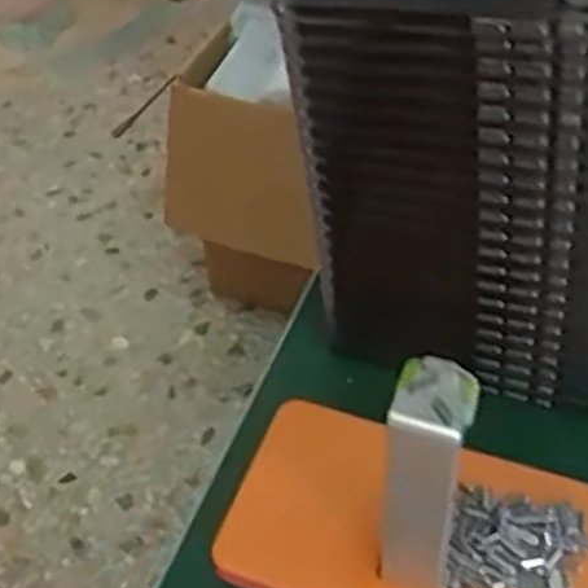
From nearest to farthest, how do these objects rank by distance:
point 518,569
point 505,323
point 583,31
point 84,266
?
point 583,31 < point 518,569 < point 505,323 < point 84,266

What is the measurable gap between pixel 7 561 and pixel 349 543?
0.97 metres

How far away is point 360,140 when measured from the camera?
1.353 feet

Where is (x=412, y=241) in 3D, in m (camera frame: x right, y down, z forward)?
(0.055, -0.025, 0.439)

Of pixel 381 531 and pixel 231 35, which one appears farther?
pixel 231 35

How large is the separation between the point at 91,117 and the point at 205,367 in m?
0.79

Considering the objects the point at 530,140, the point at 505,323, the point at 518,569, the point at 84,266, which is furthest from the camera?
the point at 84,266

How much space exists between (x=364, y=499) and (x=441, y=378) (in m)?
0.11

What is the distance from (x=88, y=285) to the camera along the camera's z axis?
5.402ft

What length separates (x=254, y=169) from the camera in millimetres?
1220

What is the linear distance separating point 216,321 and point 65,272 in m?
0.32

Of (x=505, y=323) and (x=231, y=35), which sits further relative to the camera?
(x=231, y=35)

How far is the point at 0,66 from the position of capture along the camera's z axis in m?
2.21

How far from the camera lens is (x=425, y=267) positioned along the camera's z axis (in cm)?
44.8

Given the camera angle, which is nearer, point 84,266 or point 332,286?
point 332,286

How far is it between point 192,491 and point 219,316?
0.34 metres

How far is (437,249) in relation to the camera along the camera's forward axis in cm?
43.6

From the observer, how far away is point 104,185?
1.84m

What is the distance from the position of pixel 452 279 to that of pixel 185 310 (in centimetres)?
115.0

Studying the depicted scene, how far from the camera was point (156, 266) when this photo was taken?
5.397 ft

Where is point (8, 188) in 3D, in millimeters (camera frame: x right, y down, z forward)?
(-580, -214, 1841)

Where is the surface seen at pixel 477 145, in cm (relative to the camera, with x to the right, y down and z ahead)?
(7.5, -6.1, 38.7)

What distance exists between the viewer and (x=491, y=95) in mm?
368
